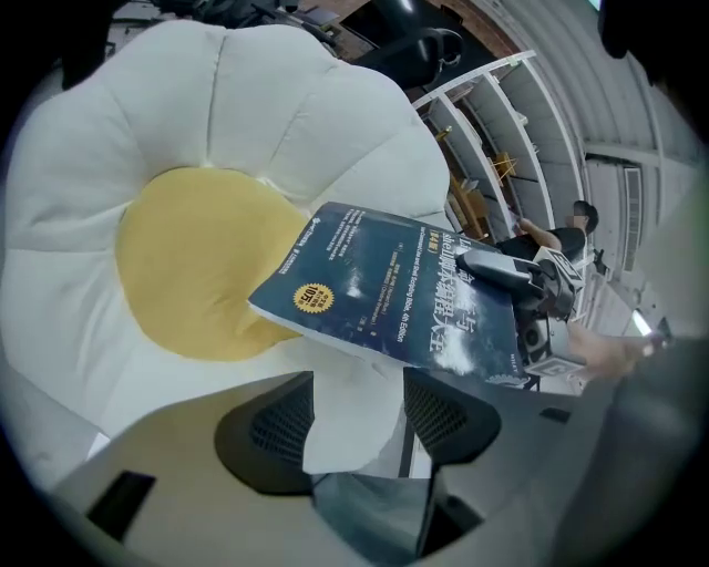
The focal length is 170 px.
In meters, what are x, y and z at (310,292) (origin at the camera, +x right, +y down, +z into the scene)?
(-0.043, 0.007, 0.152)

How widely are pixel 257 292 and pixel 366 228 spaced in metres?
0.140

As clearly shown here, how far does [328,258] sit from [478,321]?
15.6cm

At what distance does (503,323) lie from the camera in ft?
0.416

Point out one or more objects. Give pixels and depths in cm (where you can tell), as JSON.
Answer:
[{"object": "book", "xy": [399, 294], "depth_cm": 14.7}, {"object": "white petals", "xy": [221, 99]}]

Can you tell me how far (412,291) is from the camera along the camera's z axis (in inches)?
5.80

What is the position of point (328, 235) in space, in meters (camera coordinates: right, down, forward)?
(-0.033, -0.058, 0.189)

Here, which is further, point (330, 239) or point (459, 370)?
point (330, 239)

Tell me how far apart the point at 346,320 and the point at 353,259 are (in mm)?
65

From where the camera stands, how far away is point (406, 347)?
0.403ft

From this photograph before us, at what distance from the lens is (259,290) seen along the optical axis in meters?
0.157

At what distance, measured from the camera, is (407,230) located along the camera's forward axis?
18.8 cm

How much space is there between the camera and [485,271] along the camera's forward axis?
0.144 m

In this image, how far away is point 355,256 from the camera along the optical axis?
0.561ft

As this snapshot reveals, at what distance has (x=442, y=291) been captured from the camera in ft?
0.477

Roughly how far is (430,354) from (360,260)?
0.353ft

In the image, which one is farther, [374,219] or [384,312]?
[374,219]
